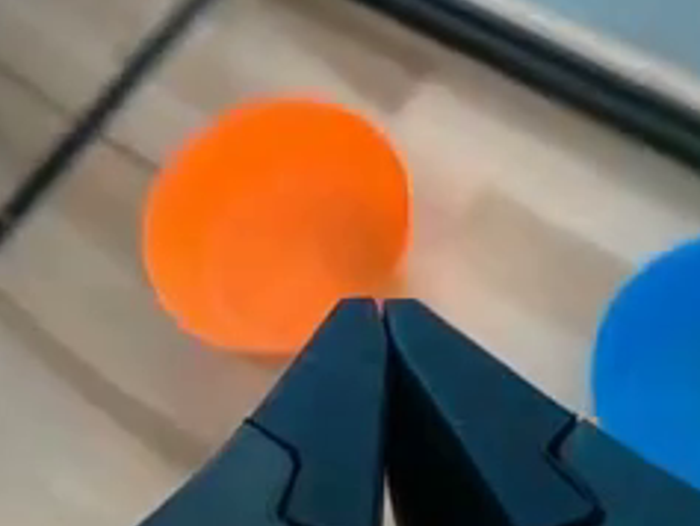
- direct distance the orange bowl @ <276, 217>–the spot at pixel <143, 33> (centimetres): 15
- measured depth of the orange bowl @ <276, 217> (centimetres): 46
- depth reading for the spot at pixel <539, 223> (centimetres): 44
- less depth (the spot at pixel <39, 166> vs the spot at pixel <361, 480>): spot at pixel <361, 480>
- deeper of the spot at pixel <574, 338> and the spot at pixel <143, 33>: spot at pixel <143, 33>
